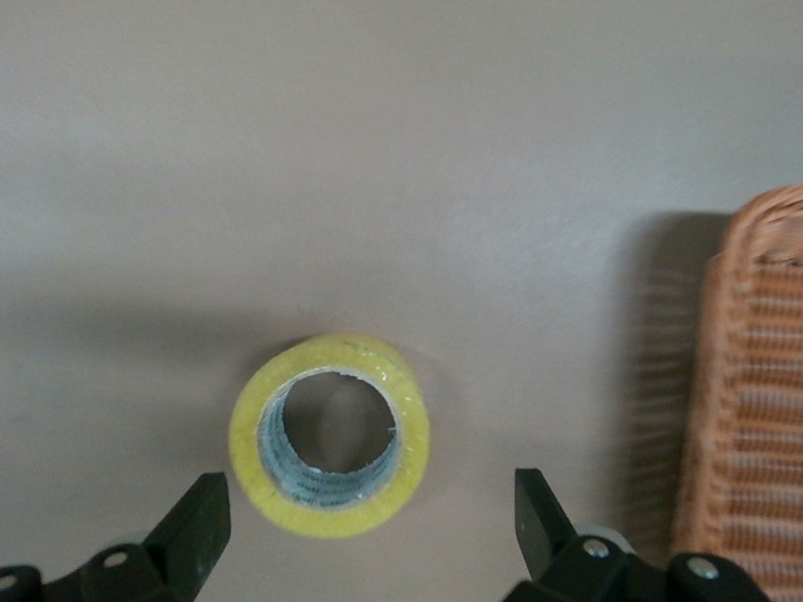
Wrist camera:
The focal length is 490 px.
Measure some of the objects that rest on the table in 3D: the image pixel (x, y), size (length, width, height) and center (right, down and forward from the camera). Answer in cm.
yellow tape roll: [303, 499], [10.5, 10.2, 4.0], [-3.7, 7.3, 27.3] cm

